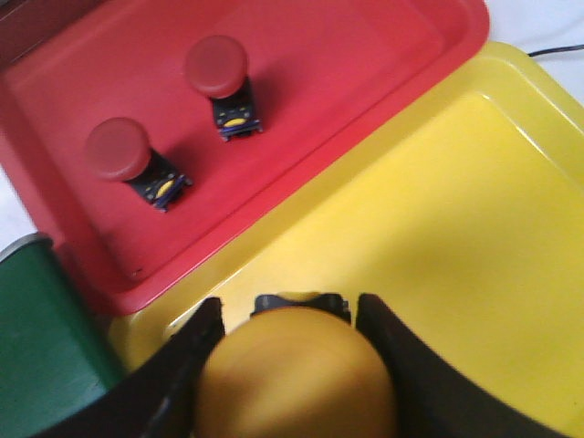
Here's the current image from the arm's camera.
the spot at <311, 76> depth (from camera)	341 millimetres.
the spot at <576, 262> camera distance	287 millimetres.
range to the spot at <131, 335>	272 millimetres.
lens-to-spot at <407, 30> distance	340 millimetres.
camera-to-spot at <368, 199> distance	312 millimetres.
spatial distance the spot at <131, 335> to the spot at <514, 374>	233 millimetres.
